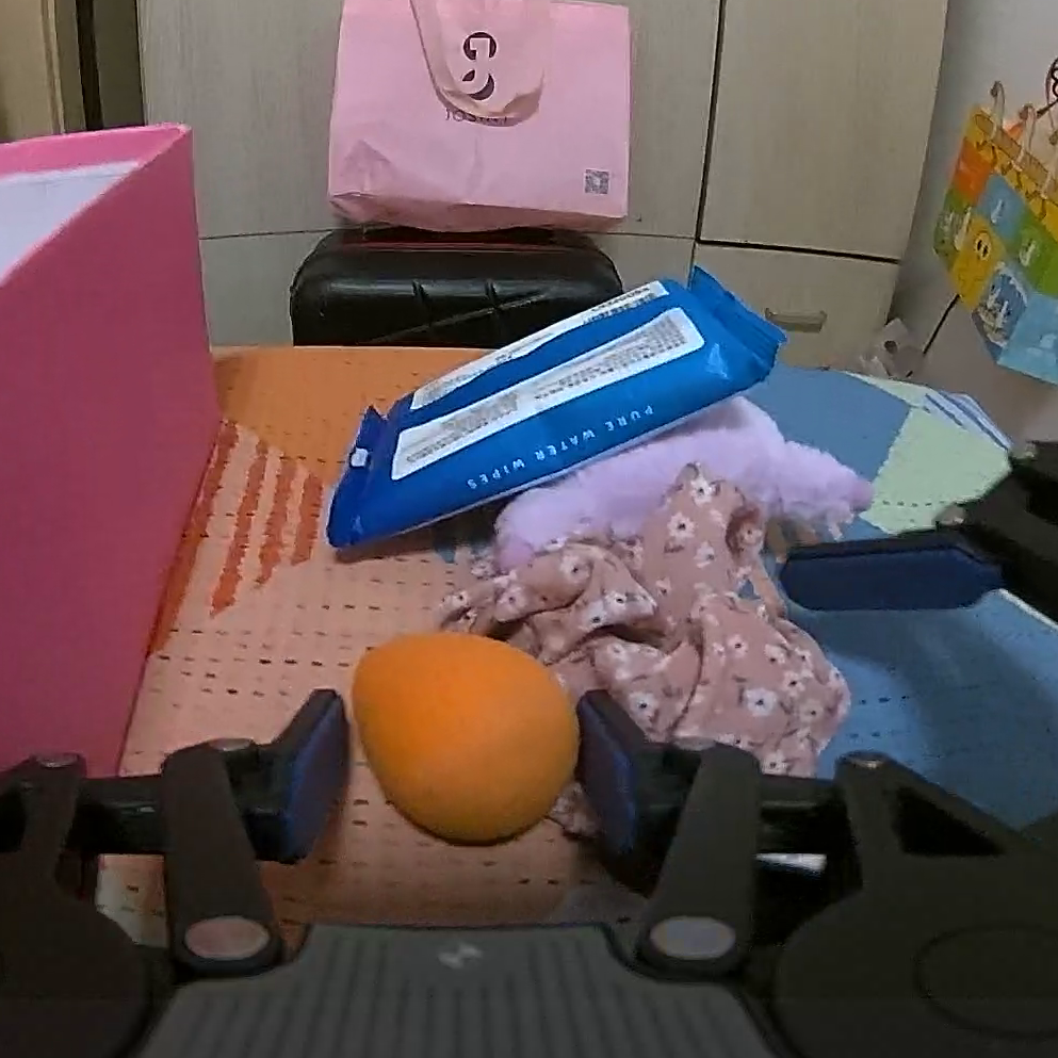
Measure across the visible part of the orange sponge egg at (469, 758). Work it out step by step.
Actual size ≈ 4.2 cm
Endpoints: (455, 633), (480, 845)
Size in the image = √((480 - 455)² + (845 - 633)²) = 213 px
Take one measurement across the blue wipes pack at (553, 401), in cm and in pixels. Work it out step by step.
Actual size ≈ 13.1 cm
Endpoints: (334, 499), (754, 312)
Size in the image = √((754 - 334)² + (499 - 312)²) = 460 px
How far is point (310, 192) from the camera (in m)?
0.914
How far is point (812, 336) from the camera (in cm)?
107.9
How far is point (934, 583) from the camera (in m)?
0.154
